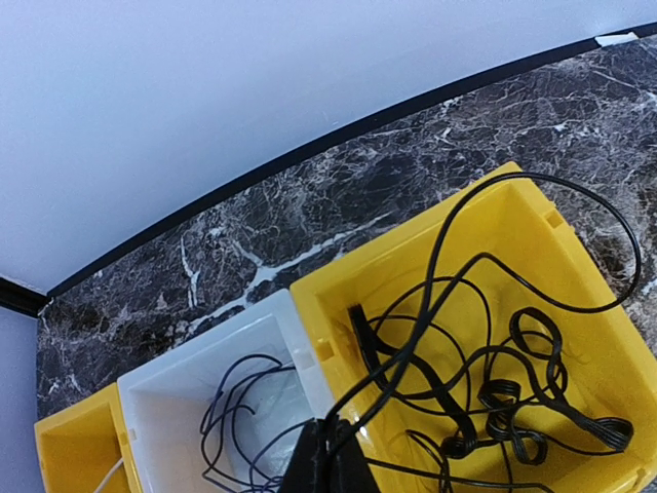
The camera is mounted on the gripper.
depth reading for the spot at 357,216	250 mm
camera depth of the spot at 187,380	179 mm
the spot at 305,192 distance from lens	275 mm
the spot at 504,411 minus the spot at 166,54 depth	-57 mm
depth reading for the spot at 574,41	259 mm
